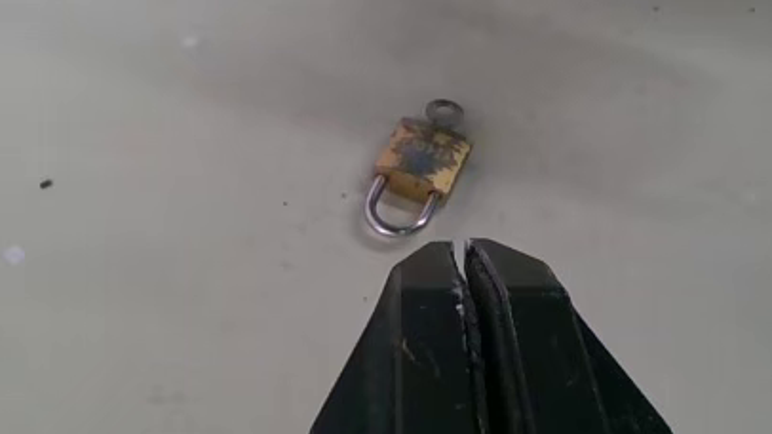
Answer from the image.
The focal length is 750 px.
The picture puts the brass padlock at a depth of 21.3 centimeters.
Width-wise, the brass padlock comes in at 2.3 centimeters.
